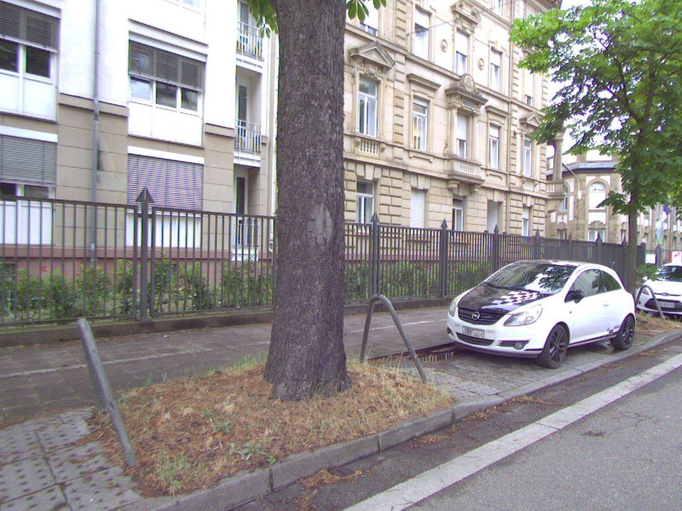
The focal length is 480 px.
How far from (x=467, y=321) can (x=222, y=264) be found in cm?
473

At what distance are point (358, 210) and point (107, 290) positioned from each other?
12.2 metres

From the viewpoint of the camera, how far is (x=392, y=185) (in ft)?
63.9

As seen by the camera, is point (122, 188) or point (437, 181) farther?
point (437, 181)

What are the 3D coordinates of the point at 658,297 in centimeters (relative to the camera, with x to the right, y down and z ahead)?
(835, 106, 1231)

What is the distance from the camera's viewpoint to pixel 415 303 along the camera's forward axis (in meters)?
11.7

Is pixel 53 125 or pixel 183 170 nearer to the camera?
pixel 53 125

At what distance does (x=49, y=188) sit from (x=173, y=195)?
9.96 feet

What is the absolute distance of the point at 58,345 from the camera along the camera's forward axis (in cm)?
657

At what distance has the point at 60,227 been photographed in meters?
12.1

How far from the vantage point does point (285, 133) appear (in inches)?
165

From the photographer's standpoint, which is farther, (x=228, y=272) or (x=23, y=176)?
(x=23, y=176)

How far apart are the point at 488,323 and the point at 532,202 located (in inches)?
881

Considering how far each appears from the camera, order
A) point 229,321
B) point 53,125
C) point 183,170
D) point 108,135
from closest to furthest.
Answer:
point 229,321 < point 53,125 < point 108,135 < point 183,170

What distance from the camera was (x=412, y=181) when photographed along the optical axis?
20440 mm

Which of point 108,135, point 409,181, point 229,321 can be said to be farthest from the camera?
point 409,181

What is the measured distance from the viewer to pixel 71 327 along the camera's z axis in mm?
6918

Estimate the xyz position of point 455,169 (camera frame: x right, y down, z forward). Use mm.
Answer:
(5251, -3778, 21689)

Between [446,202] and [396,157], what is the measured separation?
384 centimetres

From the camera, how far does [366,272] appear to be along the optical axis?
1115cm

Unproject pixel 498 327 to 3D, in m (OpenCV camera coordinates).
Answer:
(2.15, 0.94, 6.44)

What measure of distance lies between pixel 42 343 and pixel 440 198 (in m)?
17.7

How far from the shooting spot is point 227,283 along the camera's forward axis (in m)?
8.87
